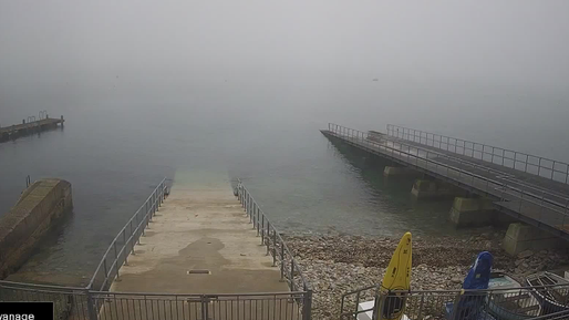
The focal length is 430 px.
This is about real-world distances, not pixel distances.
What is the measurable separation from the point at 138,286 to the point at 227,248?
13.2 feet

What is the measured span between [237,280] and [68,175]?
116ft

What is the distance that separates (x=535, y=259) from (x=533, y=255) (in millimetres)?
421

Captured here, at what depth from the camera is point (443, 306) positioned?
12.8 meters

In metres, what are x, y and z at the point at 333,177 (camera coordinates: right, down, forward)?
(4.44, 1.59, 39.13)

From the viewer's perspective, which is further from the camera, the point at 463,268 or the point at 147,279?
the point at 463,268

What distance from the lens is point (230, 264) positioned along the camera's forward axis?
12.2 metres

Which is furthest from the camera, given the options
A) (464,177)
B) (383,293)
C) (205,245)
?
(464,177)

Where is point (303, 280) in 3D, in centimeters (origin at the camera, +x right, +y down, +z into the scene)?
(35, 218, 790)

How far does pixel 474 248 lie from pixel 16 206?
2419 centimetres

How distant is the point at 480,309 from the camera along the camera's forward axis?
912 cm

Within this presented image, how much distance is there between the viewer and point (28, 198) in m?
25.1

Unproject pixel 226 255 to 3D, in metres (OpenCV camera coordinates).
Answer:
(-1.74, 2.85, 13.08)

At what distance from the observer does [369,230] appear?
25107mm

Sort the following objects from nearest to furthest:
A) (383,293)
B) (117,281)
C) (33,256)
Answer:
(383,293) < (117,281) < (33,256)

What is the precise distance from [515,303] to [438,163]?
64.4 ft

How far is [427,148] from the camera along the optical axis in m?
38.0

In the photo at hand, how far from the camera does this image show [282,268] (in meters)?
10.9

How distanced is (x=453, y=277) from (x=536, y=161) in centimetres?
3617

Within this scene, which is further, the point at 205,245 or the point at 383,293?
the point at 205,245

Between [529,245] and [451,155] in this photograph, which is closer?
[529,245]

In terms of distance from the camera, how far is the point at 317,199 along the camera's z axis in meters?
32.3

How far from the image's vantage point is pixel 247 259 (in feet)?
41.2
